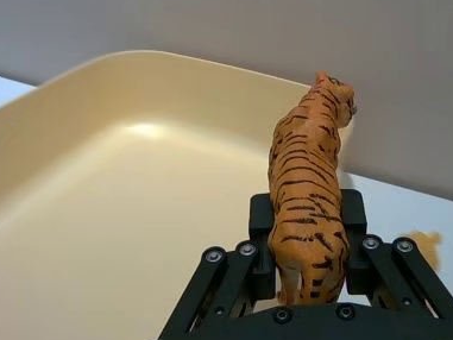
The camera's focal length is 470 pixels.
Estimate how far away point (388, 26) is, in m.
0.34
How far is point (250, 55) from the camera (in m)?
0.41
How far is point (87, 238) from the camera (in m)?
0.35
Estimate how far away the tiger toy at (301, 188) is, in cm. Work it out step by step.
True size ≈ 2.4 cm
Edges: (269, 186), (340, 191)
Size in the image = sqrt((340 - 269)^2 + (191 - 186)^2) = 71 px
Distance from the camera = focal length * true size / size in the image = 470 * 2.4 / 71 = 15.9 cm
